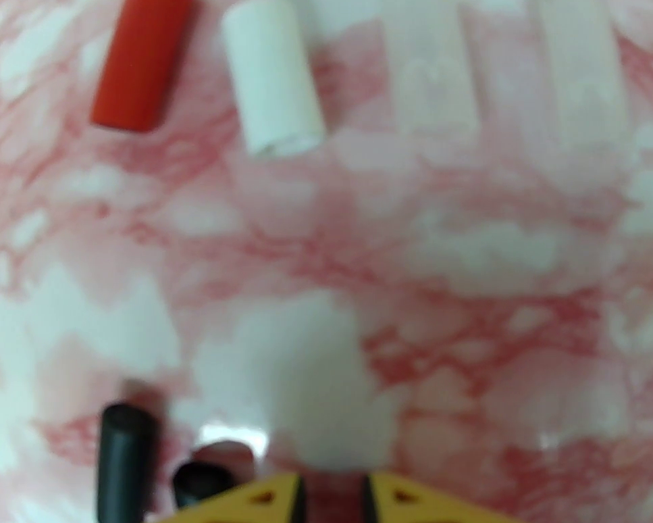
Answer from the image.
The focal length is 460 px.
**Question:** Which is closest to the camera between the spot at pixel (x=4, y=378) and the spot at pixel (x=643, y=315)?
**Answer:** the spot at pixel (x=643, y=315)

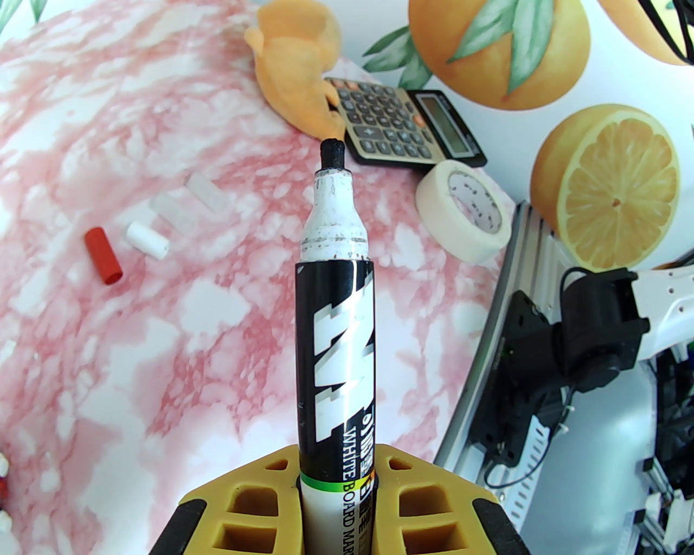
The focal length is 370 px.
**Question:** Which is closest to the camera between the black-and-white whiteboard pen at (x=335, y=353) and the masking tape roll at (x=466, y=212)?
**Answer:** the black-and-white whiteboard pen

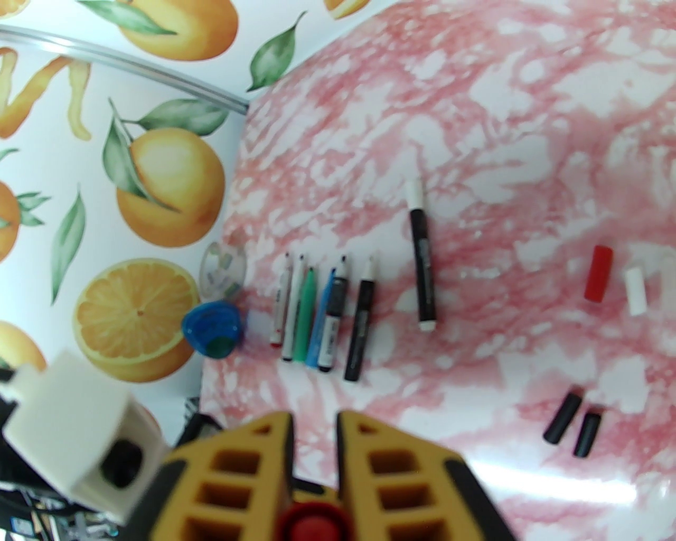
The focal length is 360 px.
**Question:** Which is closest to the camera between the spot at pixel (x=503, y=52) and the tape roll at (x=224, y=270)?
**Answer:** the spot at pixel (x=503, y=52)

